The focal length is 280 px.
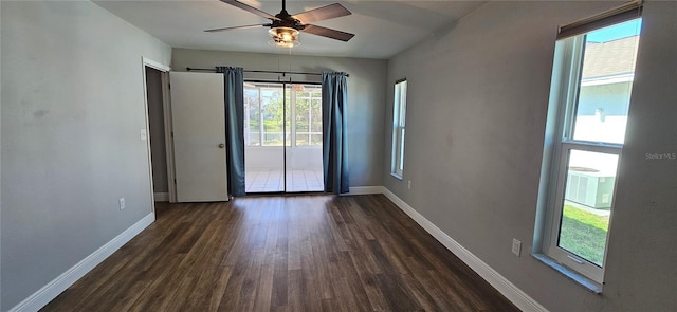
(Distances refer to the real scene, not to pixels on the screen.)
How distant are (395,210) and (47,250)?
361 cm

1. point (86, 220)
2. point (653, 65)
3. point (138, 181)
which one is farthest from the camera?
point (138, 181)

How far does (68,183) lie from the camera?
2.21 meters

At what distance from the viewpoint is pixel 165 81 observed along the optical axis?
413cm

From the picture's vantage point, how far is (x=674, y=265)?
122 cm

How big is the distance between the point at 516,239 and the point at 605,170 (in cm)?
77

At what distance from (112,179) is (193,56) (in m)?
2.29

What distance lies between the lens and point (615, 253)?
4.75ft

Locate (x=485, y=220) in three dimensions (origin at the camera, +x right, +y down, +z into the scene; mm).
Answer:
(1273, 561, 2457)

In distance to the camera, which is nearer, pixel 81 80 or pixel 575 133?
pixel 575 133

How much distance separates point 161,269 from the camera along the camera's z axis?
2490mm

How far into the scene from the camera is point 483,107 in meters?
2.46

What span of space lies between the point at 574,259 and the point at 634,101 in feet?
3.22

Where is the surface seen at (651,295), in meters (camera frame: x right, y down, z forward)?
(1.44, 0.64, 1.30)

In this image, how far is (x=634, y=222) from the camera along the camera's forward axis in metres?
1.37

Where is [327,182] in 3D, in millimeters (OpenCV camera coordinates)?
(-192, 458, 4895)

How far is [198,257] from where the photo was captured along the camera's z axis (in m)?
2.71

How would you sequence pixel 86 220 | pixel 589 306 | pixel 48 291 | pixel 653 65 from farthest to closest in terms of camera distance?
pixel 86 220, pixel 48 291, pixel 589 306, pixel 653 65

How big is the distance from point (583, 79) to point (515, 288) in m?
1.51

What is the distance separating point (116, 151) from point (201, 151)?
1473 millimetres

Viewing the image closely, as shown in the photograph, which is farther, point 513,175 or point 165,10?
point 165,10

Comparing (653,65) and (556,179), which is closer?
(653,65)

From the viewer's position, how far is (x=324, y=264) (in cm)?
260
